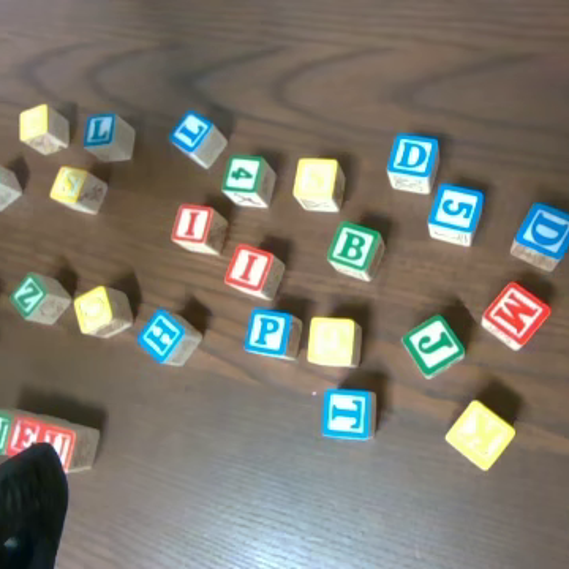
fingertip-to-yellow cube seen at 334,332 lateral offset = 1.7 cm right
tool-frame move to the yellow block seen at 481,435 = 10.3 cm right / 13.9 cm down / 16.9 cm forward
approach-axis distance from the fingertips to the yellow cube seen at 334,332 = 23.0 cm
